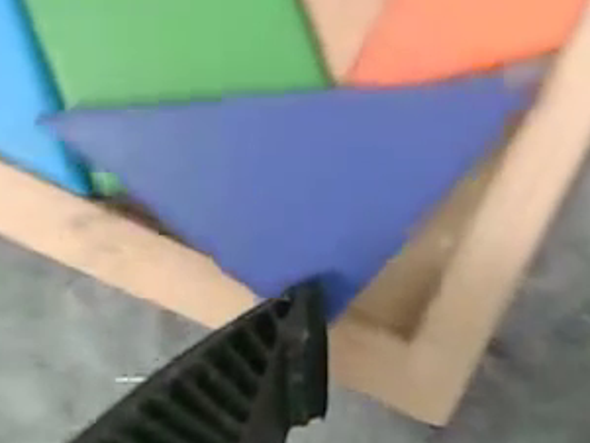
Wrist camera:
Looking at the spot at (x=198, y=212) and the spot at (x=165, y=379), the camera sits closer to the spot at (x=165, y=379).
The spot at (x=465, y=432) sits 14 centimeters from the camera.
The camera is separated from the spot at (x=245, y=116) by 12 centimeters.
The camera sees the spot at (x=338, y=51) at a depth of 13 centimeters.
The picture puts the spot at (x=549, y=385) at a depth of 14 centimeters.
The spot at (x=59, y=342) appears at a camera distance of 14 centimeters.
